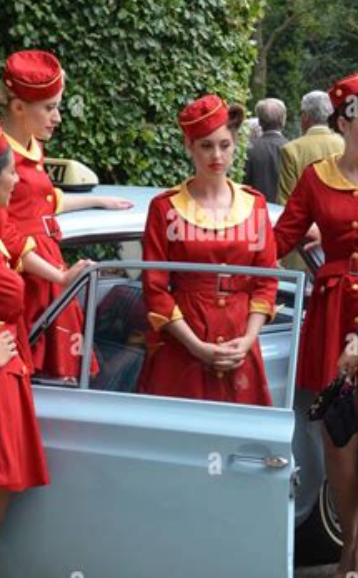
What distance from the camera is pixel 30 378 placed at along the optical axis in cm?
516

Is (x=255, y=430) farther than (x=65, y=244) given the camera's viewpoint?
No

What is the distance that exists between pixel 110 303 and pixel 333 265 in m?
0.96

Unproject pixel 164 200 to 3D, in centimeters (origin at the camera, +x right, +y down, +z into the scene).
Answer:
(-6, -33, 555)

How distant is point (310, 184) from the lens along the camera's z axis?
5.99m

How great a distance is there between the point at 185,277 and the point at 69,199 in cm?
81

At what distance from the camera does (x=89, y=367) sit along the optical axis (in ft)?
16.9

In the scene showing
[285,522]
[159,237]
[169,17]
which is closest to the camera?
[285,522]

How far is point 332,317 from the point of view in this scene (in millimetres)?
5867

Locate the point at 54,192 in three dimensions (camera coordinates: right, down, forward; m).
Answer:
(-0.49, -0.38, 5.74)

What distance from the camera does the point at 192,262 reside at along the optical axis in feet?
18.1

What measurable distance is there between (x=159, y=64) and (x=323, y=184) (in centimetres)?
519

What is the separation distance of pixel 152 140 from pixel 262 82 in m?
31.5

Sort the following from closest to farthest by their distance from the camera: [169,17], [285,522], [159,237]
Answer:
[285,522], [159,237], [169,17]

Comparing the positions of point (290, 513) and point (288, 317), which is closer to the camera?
point (290, 513)

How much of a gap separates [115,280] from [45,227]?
1.23 ft

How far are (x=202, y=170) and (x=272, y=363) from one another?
0.91 meters

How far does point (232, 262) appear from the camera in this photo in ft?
18.1

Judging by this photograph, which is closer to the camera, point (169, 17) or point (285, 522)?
point (285, 522)

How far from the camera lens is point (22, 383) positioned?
193 inches

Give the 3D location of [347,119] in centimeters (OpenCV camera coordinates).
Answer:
(67, -68, 587)

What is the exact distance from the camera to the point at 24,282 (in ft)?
17.4

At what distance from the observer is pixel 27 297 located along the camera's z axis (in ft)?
18.0
